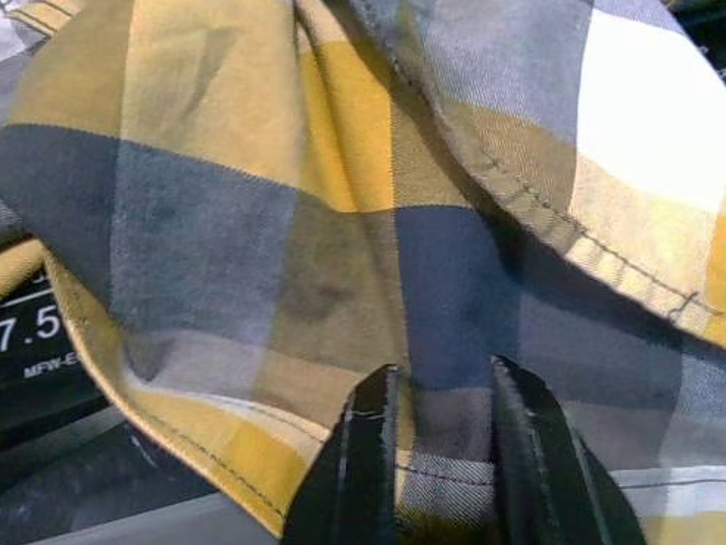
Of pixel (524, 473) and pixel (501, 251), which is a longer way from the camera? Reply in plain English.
For pixel (524, 473) versus pixel (501, 251), the deeper object is pixel (501, 251).
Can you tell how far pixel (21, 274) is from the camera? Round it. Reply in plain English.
The scene depth at pixel (21, 274) is 0.13 m.
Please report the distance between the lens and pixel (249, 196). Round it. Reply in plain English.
Relative to the camera, pixel (249, 196) sits at a depth of 0.11 m.
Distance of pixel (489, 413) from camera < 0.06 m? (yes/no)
No
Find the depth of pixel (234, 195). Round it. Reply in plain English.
Pixel (234, 195) lies at roughly 0.11 m from the camera.
